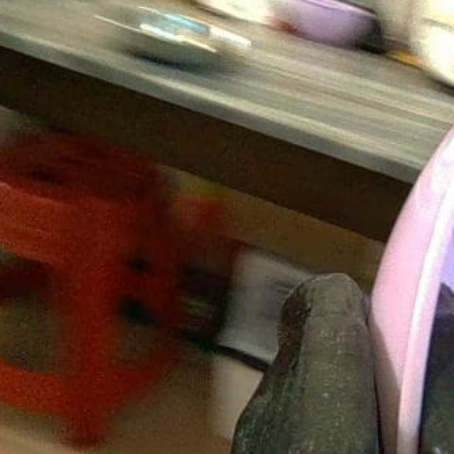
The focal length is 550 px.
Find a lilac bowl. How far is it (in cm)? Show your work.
Position in the image: (324, 19)
Edges: (285, 9), (367, 32)
Size in pixels = √((367 − 285)² + (32 − 9)²) = 85 px
Actual size ≈ 15.3 cm
Distance from the camera = focal length × actual size ÷ size in pixels = 550 × 15.3 ÷ 85 = 99.0 cm
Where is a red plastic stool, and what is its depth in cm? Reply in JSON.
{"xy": [72, 205], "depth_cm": 83.4}
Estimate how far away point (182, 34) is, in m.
0.67
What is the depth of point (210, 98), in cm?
53.2
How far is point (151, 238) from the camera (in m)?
0.96
